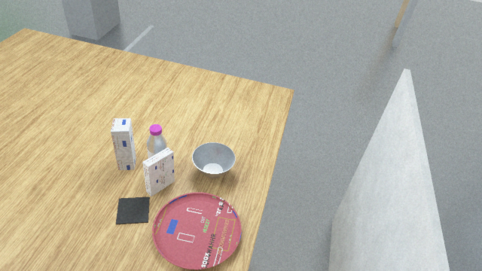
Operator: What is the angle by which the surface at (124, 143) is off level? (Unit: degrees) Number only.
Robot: 90
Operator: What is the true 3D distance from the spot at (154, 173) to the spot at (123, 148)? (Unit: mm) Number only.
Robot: 120
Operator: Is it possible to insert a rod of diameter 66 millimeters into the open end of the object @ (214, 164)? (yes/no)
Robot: yes
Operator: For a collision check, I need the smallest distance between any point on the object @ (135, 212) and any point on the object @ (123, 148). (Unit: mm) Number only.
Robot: 99
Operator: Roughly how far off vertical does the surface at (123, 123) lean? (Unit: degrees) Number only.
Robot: 90
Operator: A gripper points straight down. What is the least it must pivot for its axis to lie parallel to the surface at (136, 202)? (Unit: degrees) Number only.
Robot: 90
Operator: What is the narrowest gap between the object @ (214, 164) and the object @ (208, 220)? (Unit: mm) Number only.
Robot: 45
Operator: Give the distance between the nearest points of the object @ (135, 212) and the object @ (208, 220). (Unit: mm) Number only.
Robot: 19
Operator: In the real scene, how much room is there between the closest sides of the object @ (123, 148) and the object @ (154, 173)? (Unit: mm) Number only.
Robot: 84
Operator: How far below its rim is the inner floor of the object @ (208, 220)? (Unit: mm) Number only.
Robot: 12
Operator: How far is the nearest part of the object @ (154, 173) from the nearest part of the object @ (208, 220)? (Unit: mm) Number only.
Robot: 52
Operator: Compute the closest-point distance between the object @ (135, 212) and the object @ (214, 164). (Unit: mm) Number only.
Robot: 141
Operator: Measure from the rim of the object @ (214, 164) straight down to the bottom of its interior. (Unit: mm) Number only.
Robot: 54
